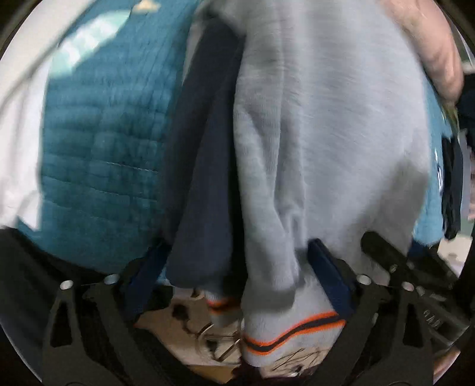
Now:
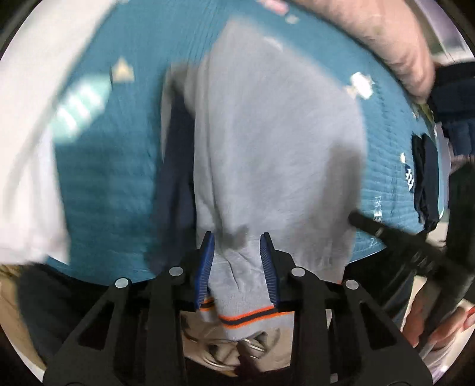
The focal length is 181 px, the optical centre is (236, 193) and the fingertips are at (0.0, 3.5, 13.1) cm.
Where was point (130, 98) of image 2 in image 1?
[151, 24]
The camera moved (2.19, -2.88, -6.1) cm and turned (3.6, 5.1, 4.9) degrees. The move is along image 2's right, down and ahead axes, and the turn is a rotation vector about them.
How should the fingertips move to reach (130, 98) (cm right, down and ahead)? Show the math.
Match in image 1: (151, 24)
Lens distortion: too large to triangulate
Depth by eye ≈ 15.2 cm
Right of the camera ≈ -11.6 cm
Down from the camera ≈ -10.3 cm
Offset = (right, down, depth) − fingertips = (-11.6, -10.3, 15.2) − (0.0, 3.5, 13.1) = (-11.6, -13.8, 2.1) cm
Between the fingers? no
